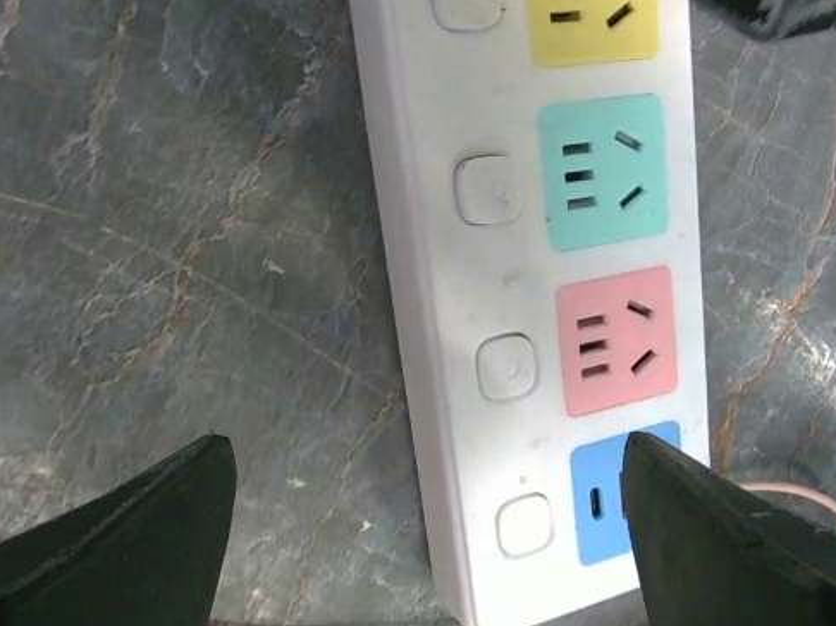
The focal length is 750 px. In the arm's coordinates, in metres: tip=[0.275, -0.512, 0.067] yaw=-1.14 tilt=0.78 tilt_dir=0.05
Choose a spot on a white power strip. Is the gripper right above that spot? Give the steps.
White power strip: pixel (532, 157)
Spot straight below the gripper: (357, 393)
Offset right in the image ~ 0.034 m
Offset up in the image ~ 0.059 m
Image right, in the arm's axes = (cos(yaw), sin(yaw)) = (cos(-1.14), sin(-1.14)) = (0.418, -0.909)
Image up, in the arm's axes = (-sin(yaw), cos(yaw)) = (0.909, 0.418)
Move = offset right * image right + offset up * image up = 0.034 * (0.418, -0.909) + 0.059 * (0.909, 0.418) = (0.068, -0.006) m
New position = tip + move = (0.275, -0.512) + (0.068, -0.006) = (0.343, -0.518) m
Distance to move = sqrt(0.068**2 + (-0.006)**2) = 0.068 m
Lined up (within 0.02 m)? 0.068 >= 0.02, so no
